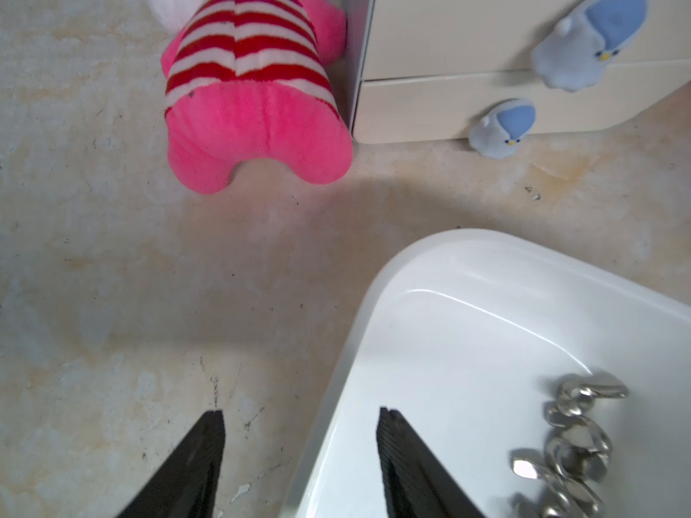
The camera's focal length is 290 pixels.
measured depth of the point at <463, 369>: 17.9 cm
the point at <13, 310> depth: 16.5 cm
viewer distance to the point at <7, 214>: 17.5 cm
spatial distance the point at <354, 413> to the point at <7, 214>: 26.9 cm
